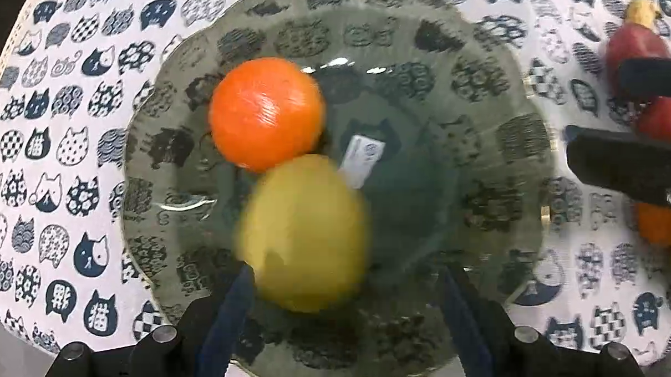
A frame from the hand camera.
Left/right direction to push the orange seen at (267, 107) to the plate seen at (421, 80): right.
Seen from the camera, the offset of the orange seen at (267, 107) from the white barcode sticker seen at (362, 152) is 0.052 meters to the left, 0.020 meters up and 0.049 meters back.
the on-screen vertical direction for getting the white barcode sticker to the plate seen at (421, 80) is up
